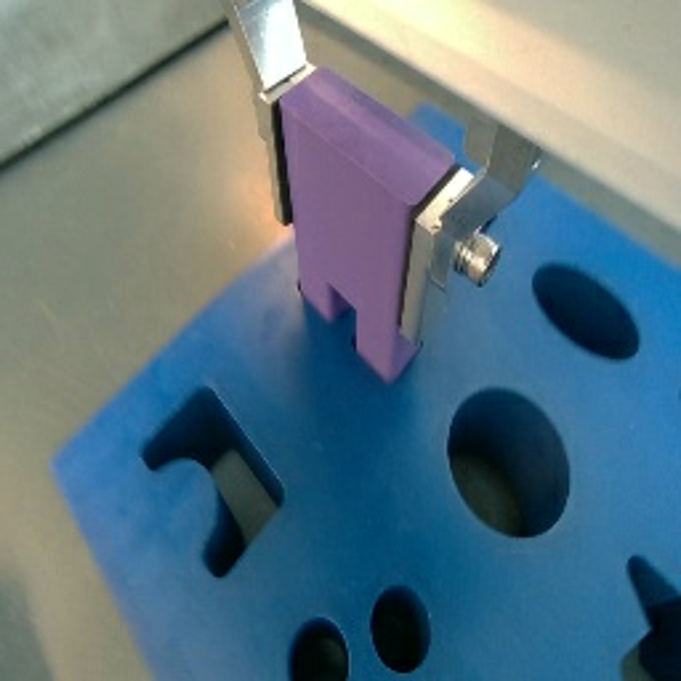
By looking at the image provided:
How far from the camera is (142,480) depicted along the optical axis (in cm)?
14.8

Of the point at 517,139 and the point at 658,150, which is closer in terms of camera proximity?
the point at 658,150

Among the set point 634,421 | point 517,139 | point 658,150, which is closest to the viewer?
point 658,150

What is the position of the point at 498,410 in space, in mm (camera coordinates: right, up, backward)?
(68, -22, -169)

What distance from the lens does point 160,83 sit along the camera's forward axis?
340 mm

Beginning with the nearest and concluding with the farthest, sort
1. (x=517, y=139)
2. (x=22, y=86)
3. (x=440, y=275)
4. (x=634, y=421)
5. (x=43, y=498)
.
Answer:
(x=517, y=139) → (x=440, y=275) → (x=634, y=421) → (x=43, y=498) → (x=22, y=86)

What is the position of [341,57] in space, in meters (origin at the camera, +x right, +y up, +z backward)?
(0.008, 0.183, -0.355)

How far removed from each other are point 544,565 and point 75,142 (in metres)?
0.36

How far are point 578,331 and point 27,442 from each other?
0.28 metres

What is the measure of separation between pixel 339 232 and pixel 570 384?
10.2cm

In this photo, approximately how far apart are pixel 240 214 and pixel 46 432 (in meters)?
0.14

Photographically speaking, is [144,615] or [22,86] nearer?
[144,615]

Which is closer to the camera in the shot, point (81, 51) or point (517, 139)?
point (517, 139)

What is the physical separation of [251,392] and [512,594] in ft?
0.34

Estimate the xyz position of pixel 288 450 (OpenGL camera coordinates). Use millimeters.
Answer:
(-16, -30, -151)

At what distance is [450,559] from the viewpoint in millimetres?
134

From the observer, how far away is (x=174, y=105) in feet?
1.08

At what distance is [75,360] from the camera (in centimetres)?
22.9

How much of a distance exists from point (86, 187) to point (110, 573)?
231mm

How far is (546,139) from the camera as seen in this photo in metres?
0.07

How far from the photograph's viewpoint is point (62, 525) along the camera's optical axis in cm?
19.1

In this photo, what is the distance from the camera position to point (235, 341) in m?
0.17

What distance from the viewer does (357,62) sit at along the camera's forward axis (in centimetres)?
35.5
